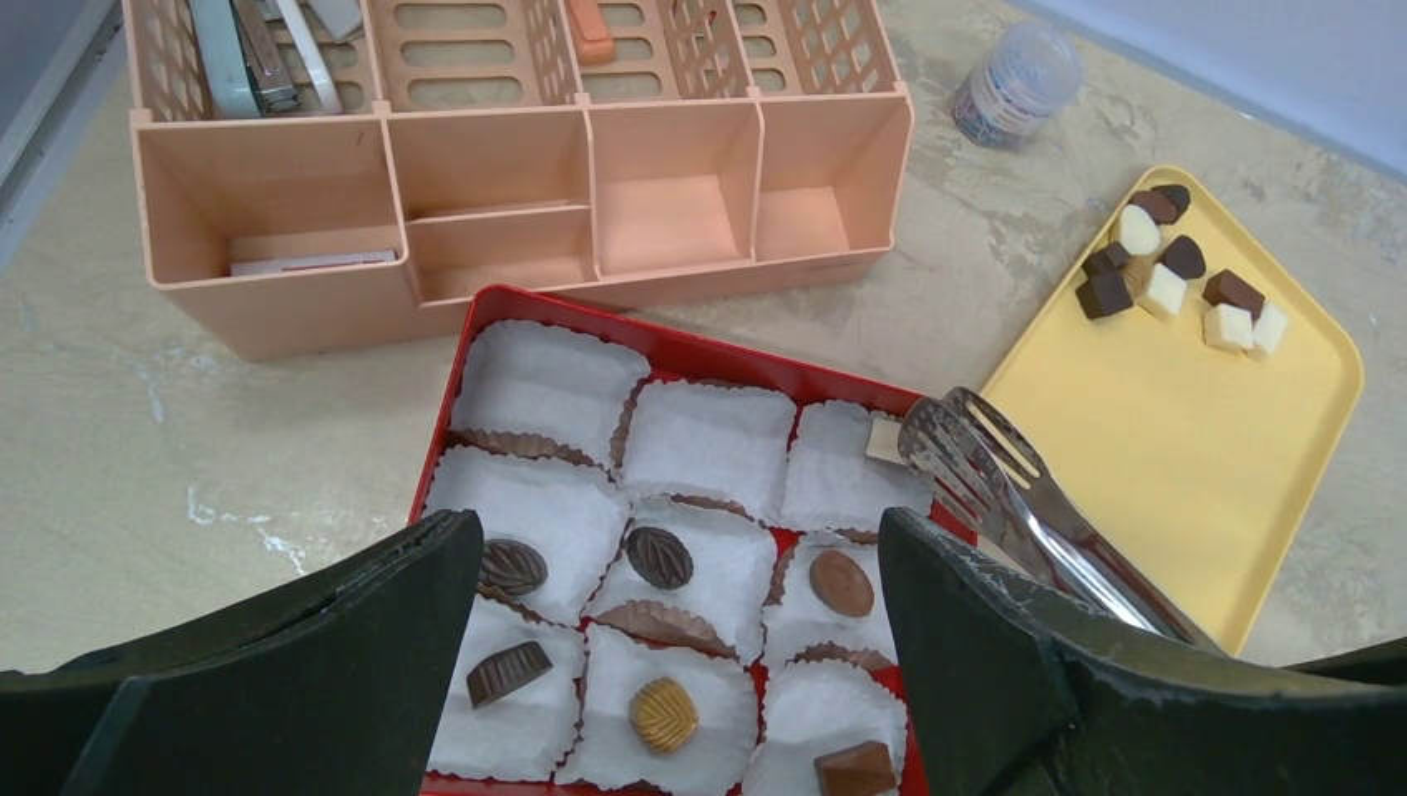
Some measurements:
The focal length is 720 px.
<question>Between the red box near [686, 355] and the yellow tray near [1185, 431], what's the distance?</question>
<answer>34.4 cm</answer>
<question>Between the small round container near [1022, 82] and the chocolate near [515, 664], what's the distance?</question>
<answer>43.5 cm</answer>
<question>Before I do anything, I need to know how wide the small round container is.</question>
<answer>5.3 cm</answer>
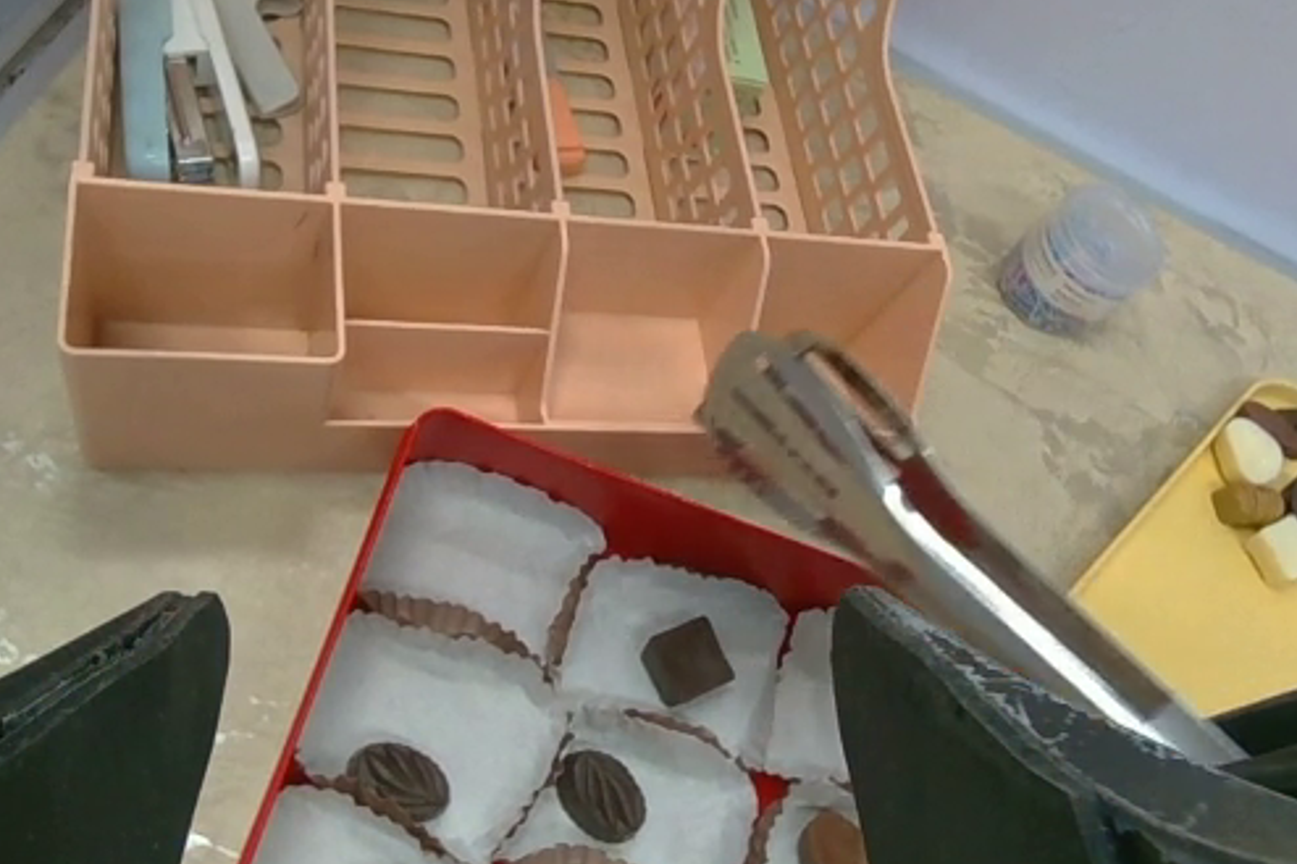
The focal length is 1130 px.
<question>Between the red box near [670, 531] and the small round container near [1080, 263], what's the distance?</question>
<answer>27.1 cm</answer>
